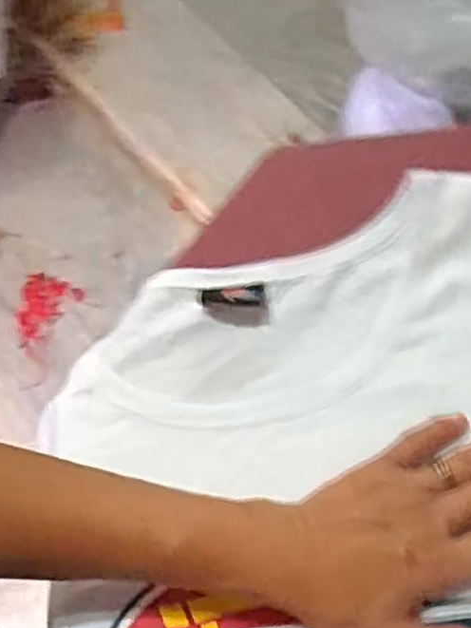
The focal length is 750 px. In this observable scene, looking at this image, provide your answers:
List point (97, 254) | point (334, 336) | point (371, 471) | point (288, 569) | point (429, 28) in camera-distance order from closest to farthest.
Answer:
point (288, 569)
point (371, 471)
point (334, 336)
point (429, 28)
point (97, 254)

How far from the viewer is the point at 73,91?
160.8 cm

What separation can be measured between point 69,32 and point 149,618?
56.47 inches

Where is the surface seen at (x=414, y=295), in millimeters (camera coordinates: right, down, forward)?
(110, -9, 459)

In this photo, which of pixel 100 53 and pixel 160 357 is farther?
pixel 100 53

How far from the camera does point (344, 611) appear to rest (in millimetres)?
347

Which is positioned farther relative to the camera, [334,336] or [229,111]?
[229,111]

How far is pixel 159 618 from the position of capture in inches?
15.27

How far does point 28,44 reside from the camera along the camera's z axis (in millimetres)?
1660

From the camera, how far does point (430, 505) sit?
0.38 metres

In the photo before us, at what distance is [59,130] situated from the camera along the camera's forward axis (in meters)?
1.58

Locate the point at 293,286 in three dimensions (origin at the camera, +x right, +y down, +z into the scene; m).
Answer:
(0.037, -0.015, 0.472)

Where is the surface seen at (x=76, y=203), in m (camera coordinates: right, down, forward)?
(-0.303, -0.202, 1.515)

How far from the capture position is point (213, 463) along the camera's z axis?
425 millimetres

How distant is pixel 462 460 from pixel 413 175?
0.615 feet

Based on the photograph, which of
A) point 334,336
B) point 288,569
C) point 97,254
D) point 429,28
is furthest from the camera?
point 97,254

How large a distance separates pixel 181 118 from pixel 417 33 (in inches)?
26.46

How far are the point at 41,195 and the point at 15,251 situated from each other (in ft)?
0.41

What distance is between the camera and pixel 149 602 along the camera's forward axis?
392mm

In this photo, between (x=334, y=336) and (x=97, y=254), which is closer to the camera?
(x=334, y=336)

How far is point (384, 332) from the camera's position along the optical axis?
450mm

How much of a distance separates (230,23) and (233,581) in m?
1.44

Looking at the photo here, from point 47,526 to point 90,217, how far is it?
1.21m
